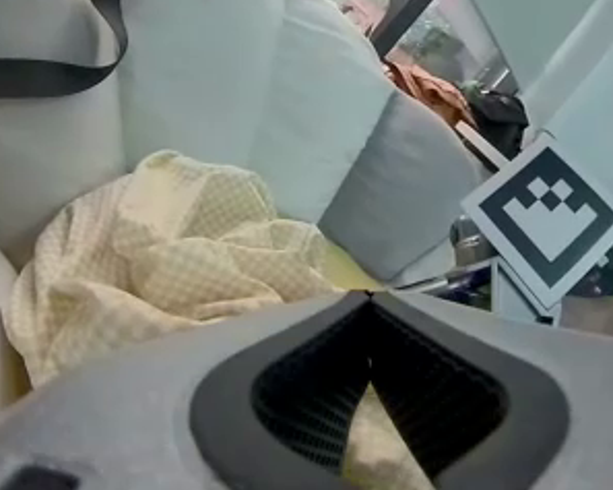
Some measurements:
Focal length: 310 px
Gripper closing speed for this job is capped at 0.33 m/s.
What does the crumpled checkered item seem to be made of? It seems to be made of a soft woven fabric.
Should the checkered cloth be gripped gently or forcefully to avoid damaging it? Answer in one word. Gently
The spot at 490,234 is how far from the camera? Tell me briefly. Maybe 13.6 cm.
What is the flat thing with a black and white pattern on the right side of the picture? A square fiducial marker
Depth of the spot at 93,19 from the viewer? Tell me briefly. Somewhere near 19.0 cm.
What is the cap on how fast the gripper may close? The gripper may close at no more than 0.33 m/s.
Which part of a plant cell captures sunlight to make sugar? The chloroplast
How far from the camera would you say the smooth grey cushion at 399,189 is? Tell me briefly. Approximately 45.5 cm.
